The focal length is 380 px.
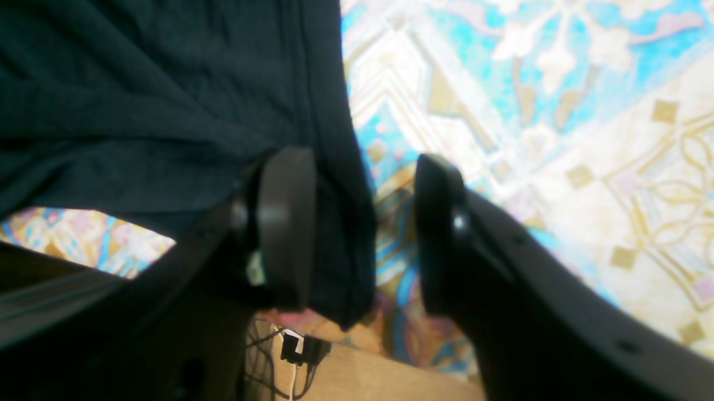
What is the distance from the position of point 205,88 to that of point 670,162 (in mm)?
189

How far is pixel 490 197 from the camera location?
0.149 metres

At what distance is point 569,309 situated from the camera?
0.200 feet

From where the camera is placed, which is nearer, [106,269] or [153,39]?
[153,39]

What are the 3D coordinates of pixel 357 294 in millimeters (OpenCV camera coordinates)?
(0, 40, 161)

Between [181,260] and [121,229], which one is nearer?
[181,260]

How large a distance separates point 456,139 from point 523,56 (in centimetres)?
3.8

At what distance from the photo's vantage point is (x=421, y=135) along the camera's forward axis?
0.155 m

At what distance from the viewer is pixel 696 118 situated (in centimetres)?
12.8

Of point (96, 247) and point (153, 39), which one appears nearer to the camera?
point (153, 39)

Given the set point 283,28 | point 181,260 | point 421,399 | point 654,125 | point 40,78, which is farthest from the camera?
point 421,399

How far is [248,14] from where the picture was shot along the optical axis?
171 mm

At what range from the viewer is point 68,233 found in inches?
8.56

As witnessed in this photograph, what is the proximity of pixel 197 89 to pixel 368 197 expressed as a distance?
0.314ft

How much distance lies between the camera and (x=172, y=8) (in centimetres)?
17.9

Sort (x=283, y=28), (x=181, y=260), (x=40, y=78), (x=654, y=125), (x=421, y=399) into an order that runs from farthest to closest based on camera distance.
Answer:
1. (x=421, y=399)
2. (x=40, y=78)
3. (x=283, y=28)
4. (x=654, y=125)
5. (x=181, y=260)

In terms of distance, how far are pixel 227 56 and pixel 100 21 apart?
0.070 meters

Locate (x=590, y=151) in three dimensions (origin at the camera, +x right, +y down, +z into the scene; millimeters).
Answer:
(84, -18, 138)

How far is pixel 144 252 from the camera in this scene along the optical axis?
0.663ft

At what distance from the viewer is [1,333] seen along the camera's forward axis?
11.25 inches

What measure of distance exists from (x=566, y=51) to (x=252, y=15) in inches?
5.11

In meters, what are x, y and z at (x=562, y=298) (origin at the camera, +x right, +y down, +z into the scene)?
(0.034, 0.016, 0.063)

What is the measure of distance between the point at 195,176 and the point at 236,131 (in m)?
0.026
